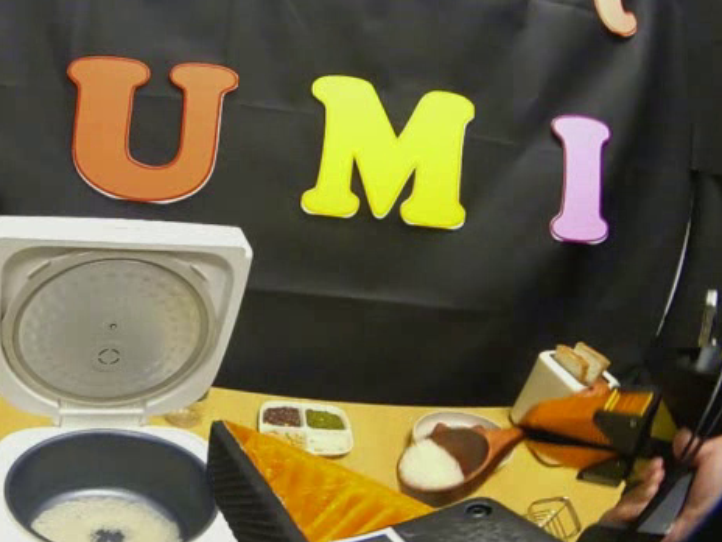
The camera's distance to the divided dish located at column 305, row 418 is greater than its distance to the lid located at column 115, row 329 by 37.8 centimetres.
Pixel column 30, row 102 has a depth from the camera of 69.5 centimetres.
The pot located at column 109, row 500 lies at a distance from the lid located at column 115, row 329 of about 21.9 centimetres.
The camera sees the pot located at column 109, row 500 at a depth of 41.9 centimetres.
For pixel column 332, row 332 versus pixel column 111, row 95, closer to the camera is pixel column 111, row 95.
